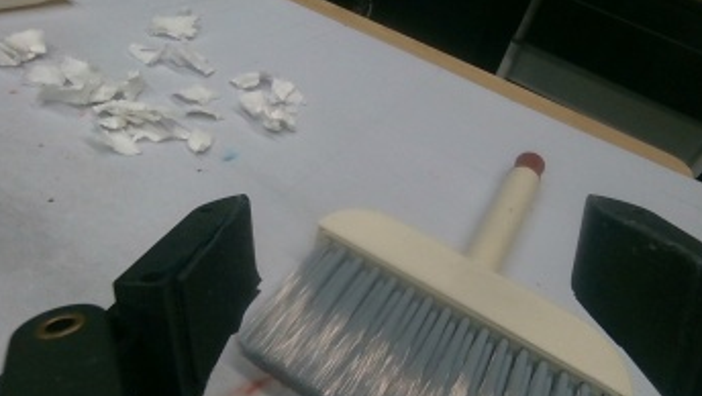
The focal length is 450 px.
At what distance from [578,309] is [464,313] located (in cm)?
9.1

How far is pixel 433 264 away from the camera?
21.6 cm

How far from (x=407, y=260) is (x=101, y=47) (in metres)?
0.291

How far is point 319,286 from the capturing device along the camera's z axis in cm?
20.6

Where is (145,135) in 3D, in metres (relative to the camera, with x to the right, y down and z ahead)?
(-0.125, -0.038, 0.280)

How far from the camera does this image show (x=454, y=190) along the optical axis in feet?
1.000

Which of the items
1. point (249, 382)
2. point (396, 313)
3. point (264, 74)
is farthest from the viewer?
point (264, 74)

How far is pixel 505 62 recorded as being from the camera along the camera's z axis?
1649 mm

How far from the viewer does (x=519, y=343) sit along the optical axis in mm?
192

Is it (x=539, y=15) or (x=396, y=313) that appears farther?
(x=539, y=15)

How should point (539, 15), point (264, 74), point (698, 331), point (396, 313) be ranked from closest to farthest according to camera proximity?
point (698, 331), point (396, 313), point (264, 74), point (539, 15)

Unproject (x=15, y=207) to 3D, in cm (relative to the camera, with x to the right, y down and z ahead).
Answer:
(-16.0, 0.5, 22.1)

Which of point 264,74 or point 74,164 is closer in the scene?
point 74,164

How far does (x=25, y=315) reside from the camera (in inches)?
7.16

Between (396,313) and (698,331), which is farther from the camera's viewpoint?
(396,313)

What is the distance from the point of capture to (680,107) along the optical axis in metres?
1.433

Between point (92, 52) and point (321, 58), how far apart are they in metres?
0.183

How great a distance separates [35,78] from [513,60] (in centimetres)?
161.9

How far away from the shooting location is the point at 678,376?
0.067m

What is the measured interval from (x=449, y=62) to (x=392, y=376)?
43.5cm

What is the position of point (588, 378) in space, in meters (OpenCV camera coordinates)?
(0.102, 0.077, 0.181)

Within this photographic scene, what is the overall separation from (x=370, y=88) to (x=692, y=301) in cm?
34.9

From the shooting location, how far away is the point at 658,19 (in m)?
1.337
